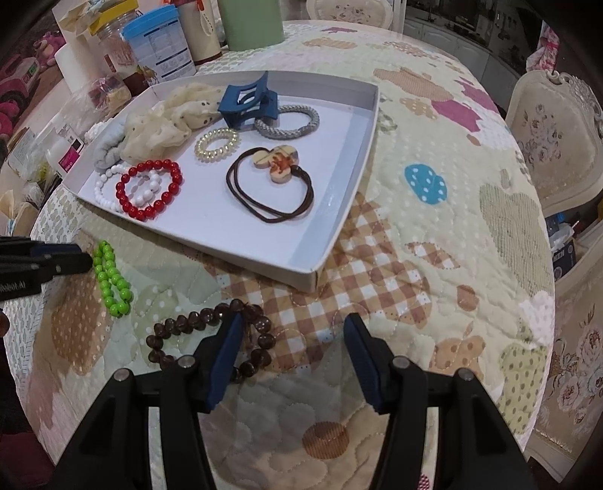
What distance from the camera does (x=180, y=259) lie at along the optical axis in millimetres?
147

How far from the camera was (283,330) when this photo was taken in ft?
0.41

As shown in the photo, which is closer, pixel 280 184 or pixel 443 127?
pixel 280 184

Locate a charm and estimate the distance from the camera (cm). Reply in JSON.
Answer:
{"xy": [279, 162], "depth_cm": 16.2}

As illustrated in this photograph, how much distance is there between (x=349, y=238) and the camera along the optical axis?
14.2cm

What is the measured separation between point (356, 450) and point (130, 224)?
236mm

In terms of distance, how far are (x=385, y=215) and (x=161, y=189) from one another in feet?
0.60

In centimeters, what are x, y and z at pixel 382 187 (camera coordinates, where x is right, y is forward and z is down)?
(6.8, 15.6, -5.2)

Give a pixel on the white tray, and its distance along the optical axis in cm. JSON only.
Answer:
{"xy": [264, 260], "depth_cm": 10.5}

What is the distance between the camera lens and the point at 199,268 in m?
0.14

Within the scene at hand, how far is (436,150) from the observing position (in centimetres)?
17.1

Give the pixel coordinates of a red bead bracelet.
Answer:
(124, 189)

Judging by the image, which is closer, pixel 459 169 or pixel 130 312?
pixel 130 312

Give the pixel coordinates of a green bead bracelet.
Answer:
(111, 279)

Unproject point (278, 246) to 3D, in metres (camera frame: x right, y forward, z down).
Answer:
(-0.008, 0.142, -0.007)

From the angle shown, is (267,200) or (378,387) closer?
(378,387)

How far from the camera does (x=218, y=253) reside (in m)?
0.12

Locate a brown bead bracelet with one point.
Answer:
(181,324)

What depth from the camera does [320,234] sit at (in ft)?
0.47

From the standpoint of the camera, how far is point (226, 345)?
0.09 metres

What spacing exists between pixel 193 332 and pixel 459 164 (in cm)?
26.1

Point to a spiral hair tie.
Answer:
(219, 145)
